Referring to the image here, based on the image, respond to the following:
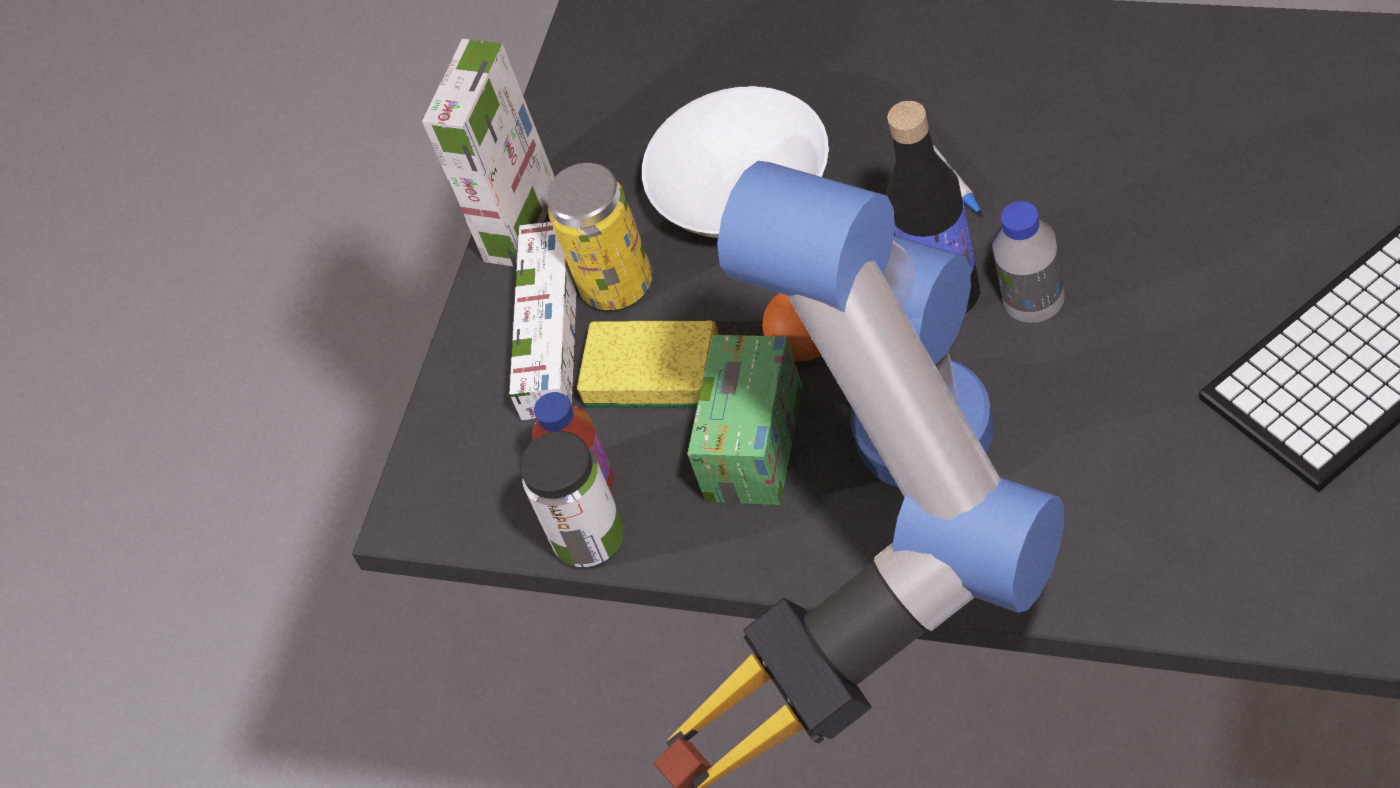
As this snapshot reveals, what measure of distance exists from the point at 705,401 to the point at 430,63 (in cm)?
185.1

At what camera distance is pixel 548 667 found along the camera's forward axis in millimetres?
3253

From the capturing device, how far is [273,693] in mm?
3315

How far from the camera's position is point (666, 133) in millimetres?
2374

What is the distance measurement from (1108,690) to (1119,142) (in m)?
0.954

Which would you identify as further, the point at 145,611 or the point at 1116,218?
the point at 145,611

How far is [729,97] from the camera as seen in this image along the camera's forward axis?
2383 mm

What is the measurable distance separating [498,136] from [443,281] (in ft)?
4.512

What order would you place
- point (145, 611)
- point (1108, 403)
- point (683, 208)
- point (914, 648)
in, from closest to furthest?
point (1108, 403) < point (683, 208) < point (914, 648) < point (145, 611)

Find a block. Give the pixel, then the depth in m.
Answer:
[681,764], 1.931 m

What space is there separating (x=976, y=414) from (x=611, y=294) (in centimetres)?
35.5

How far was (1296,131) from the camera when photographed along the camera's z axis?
228.2 centimetres

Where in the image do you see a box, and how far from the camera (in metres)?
(489, 148), 2.272 metres

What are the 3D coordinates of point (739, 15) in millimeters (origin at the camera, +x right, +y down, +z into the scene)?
(37, -356, 2498)

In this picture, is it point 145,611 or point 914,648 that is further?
point 145,611

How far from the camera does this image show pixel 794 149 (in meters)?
2.369

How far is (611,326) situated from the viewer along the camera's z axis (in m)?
2.277

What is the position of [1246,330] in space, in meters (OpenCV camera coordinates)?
(0.448, -0.052, 2.175)

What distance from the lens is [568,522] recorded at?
2.113 metres
